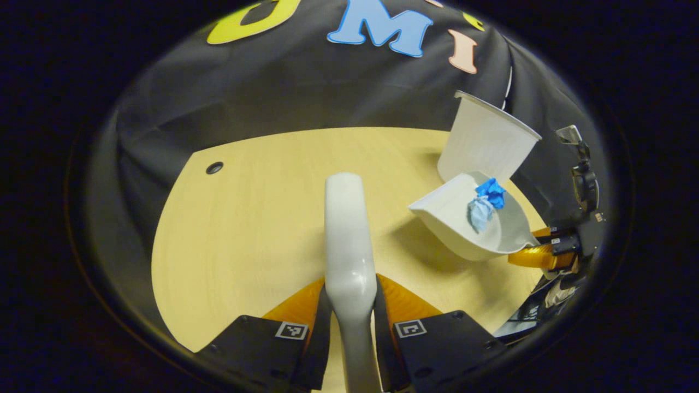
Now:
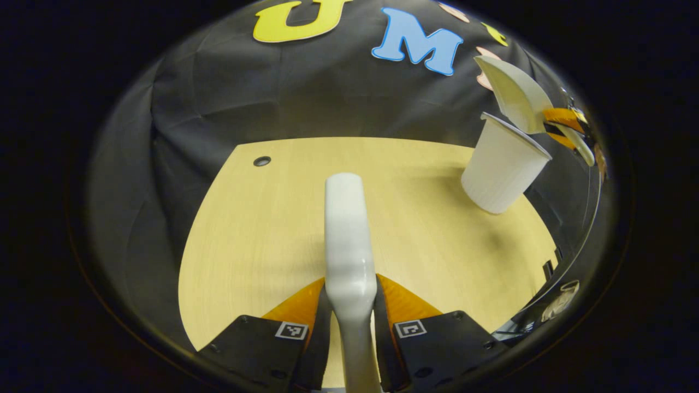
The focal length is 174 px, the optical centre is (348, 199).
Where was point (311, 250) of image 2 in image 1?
[251, 270]
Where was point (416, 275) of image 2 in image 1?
hidden
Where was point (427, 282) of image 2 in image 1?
hidden
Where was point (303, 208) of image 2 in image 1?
[245, 219]
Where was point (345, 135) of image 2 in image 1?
[303, 129]
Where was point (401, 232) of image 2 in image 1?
hidden
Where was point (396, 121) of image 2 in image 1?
[359, 108]
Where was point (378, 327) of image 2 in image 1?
on the gripper
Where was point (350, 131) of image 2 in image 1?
[308, 125]
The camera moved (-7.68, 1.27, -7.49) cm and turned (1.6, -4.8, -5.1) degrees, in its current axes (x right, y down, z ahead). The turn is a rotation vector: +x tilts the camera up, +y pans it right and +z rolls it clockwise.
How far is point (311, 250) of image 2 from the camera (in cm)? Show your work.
Match in image 1: (251, 270)
Lens distortion: too large to triangulate
Depth: about 31.3 cm
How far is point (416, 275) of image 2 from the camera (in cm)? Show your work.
Match in image 1: hidden, so can't triangulate
Depth: about 28.7 cm
